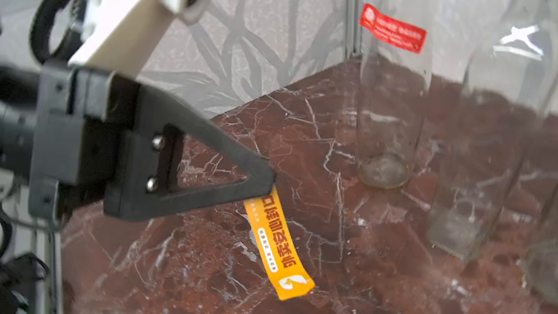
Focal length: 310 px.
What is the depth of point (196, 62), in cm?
62.5
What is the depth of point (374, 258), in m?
0.335
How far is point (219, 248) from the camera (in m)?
0.378
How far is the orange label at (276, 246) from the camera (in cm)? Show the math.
Physical size: about 2.0 cm
Edge pixels: (259, 253), (292, 240)
Size in pixels = sqrt((292 - 259)^2 + (253 - 240)^2) = 35 px
Depth = focal length * physical size / size in pixels = 310 * 2.0 / 35 = 17.7 cm
